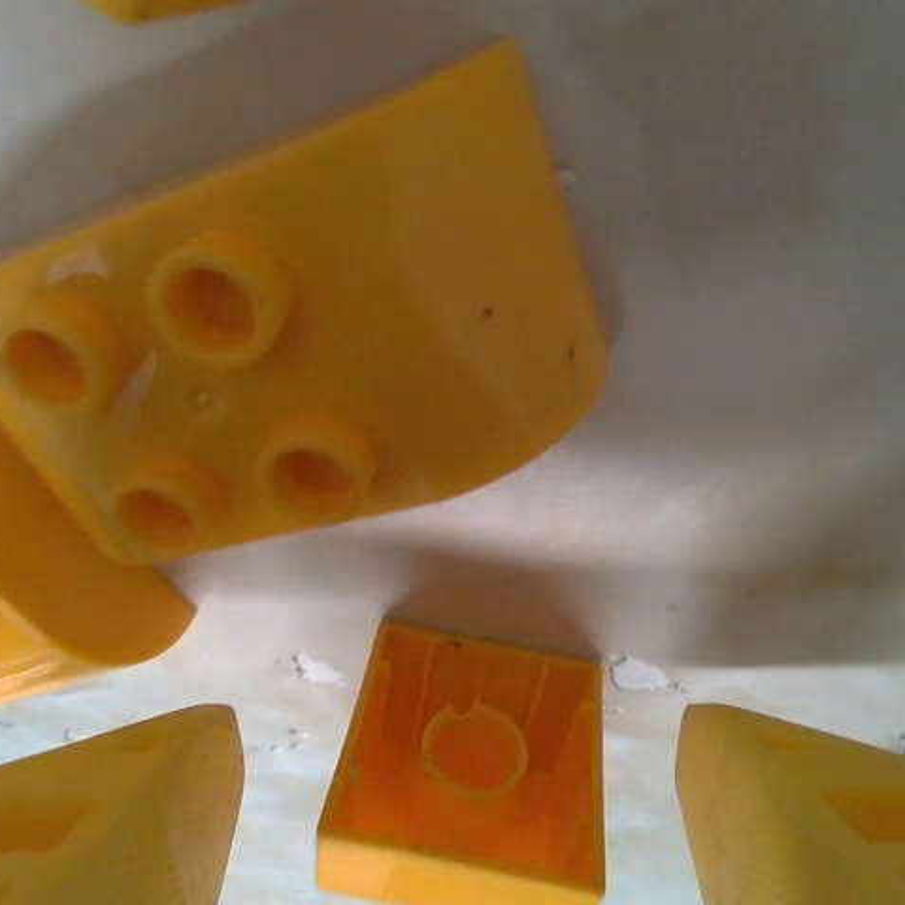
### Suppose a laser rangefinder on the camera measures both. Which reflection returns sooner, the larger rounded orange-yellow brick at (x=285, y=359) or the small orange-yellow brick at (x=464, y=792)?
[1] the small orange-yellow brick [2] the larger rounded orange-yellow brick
[2] the larger rounded orange-yellow brick

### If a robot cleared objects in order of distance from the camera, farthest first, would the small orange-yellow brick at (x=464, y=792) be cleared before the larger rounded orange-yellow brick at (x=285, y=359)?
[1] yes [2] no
[1] yes

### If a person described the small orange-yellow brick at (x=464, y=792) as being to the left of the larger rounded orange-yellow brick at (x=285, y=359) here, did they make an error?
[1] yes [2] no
[1] yes

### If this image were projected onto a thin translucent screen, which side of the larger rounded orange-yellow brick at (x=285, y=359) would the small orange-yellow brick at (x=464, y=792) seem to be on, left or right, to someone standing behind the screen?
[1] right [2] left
[2] left

